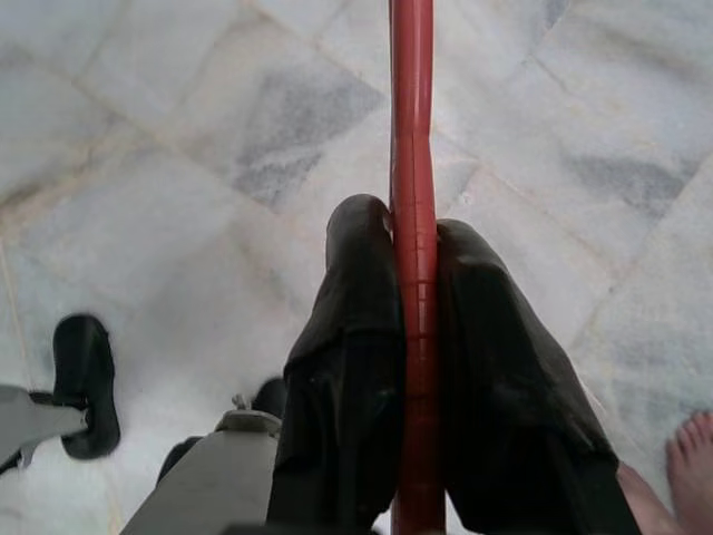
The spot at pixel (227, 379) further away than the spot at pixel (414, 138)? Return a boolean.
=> true
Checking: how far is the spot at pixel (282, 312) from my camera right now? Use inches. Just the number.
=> 24.6
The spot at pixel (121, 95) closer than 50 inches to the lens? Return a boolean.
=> true
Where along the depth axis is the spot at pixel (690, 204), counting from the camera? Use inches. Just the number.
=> 27.3
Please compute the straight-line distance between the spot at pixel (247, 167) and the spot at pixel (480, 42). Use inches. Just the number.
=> 15.8
